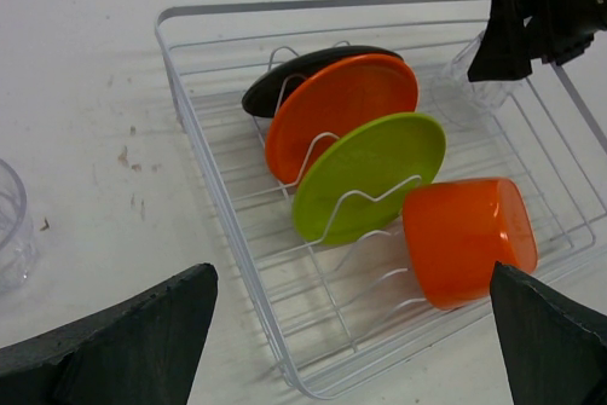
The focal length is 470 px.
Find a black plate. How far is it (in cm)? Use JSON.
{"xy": [260, 100], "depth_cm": 40.7}
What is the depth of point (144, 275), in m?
0.38
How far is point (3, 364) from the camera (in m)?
0.08
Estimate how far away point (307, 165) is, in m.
0.42
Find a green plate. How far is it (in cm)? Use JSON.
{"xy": [397, 146], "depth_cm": 38.3}
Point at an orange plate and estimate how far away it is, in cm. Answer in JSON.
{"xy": [362, 88], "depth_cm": 39.1}
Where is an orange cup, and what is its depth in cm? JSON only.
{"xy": [464, 225], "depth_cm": 36.1}
